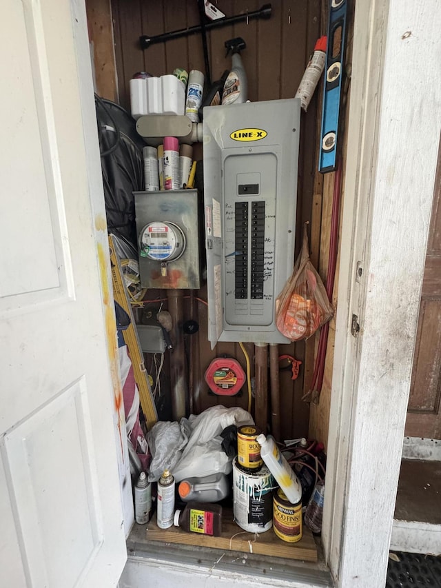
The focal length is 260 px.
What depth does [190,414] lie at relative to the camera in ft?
5.00

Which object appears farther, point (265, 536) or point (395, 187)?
point (265, 536)

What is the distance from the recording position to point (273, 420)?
4.66 ft

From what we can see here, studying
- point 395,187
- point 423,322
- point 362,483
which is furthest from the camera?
point 423,322

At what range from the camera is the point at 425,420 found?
129 cm

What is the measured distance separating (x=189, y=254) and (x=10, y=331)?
82 cm

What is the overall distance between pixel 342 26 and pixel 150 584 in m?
2.15

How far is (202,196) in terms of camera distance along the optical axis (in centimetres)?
129

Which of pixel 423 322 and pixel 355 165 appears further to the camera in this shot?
pixel 423 322

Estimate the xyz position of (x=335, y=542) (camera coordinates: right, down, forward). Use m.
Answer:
(0.39, 0.83, 0.87)

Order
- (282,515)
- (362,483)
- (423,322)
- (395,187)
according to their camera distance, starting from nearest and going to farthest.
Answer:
(395,187) < (362,483) < (282,515) < (423,322)

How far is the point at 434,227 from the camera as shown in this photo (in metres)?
1.14

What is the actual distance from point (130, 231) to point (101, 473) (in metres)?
1.01

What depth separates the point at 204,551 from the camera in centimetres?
99

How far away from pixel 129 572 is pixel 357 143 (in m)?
1.67

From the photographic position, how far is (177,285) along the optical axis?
128 cm

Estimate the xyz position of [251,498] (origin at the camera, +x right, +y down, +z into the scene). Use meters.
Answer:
(0.12, 0.80, 1.02)

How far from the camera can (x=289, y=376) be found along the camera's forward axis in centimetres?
147

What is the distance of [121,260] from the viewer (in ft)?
4.16

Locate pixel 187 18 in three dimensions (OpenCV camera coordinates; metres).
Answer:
(-0.16, -1.33, 1.26)

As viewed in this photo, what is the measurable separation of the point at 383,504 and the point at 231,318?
86 centimetres

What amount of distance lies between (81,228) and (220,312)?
0.73 m

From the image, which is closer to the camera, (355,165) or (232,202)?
(355,165)
